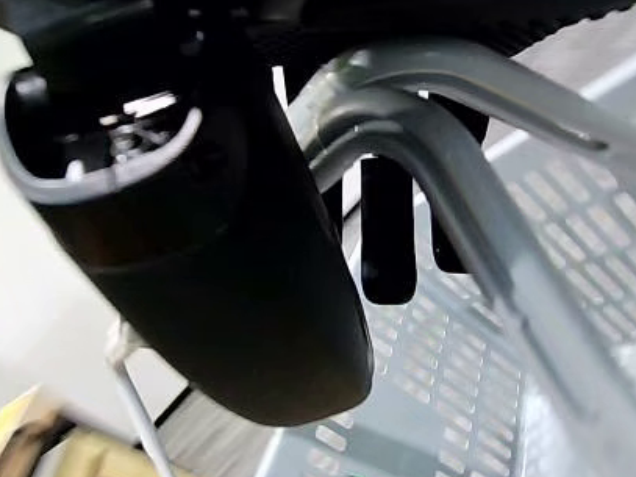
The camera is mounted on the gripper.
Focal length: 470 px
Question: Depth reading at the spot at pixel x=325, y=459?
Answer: around 30.9 centimeters

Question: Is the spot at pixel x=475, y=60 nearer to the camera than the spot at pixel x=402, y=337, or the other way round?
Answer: the spot at pixel x=475, y=60

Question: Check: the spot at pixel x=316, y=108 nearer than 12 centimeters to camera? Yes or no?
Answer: yes

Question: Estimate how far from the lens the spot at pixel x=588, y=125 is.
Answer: around 8.5 centimeters

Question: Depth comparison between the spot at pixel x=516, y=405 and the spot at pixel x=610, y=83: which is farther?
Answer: the spot at pixel x=516, y=405

